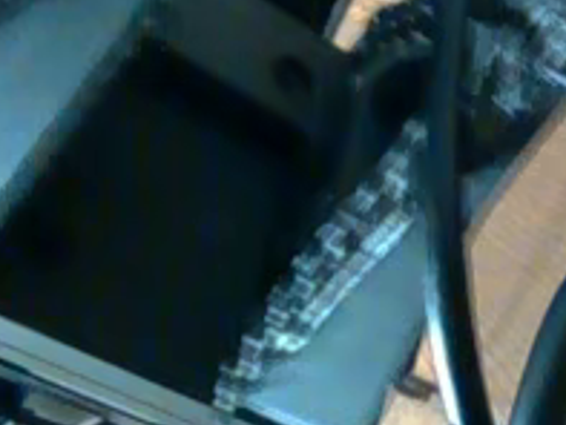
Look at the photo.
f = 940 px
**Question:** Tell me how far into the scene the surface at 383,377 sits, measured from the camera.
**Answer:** 12.0 cm

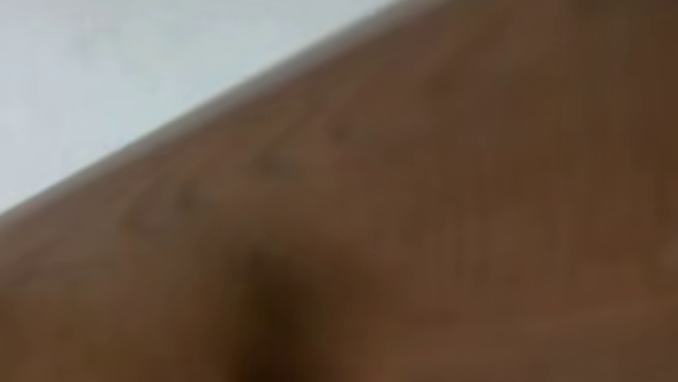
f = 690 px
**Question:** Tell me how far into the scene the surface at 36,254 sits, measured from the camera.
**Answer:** 90.0 cm

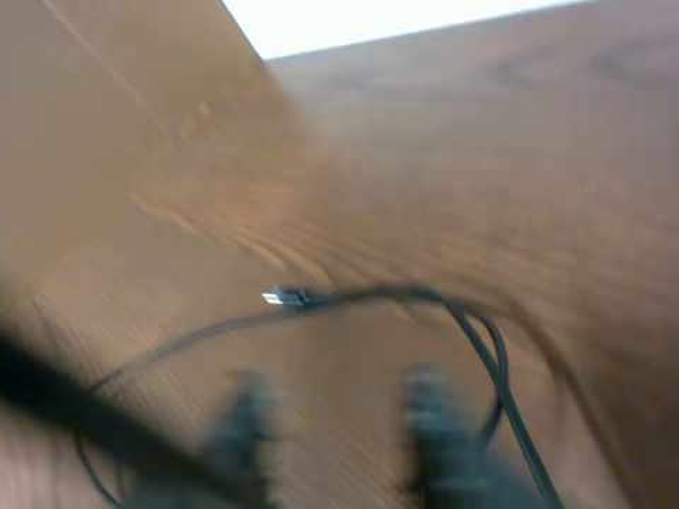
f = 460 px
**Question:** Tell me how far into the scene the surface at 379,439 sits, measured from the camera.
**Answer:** 24.7 cm

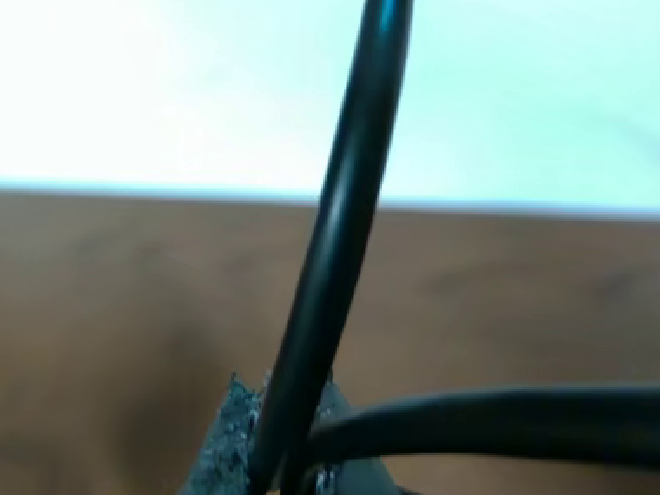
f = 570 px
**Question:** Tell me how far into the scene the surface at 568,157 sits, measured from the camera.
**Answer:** 50.5 cm

